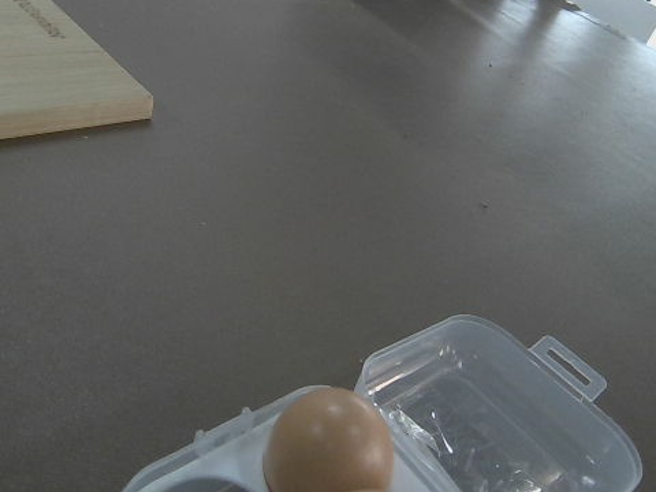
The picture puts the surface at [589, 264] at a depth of 43.9 centimetres.
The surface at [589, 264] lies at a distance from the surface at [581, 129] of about 26.0 centimetres.
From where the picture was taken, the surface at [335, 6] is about 73.1 centimetres away.
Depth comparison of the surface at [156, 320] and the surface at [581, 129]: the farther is the surface at [581, 129].
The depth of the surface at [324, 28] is 66.1 centimetres.
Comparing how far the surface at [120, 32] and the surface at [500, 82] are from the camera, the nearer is the surface at [120, 32].
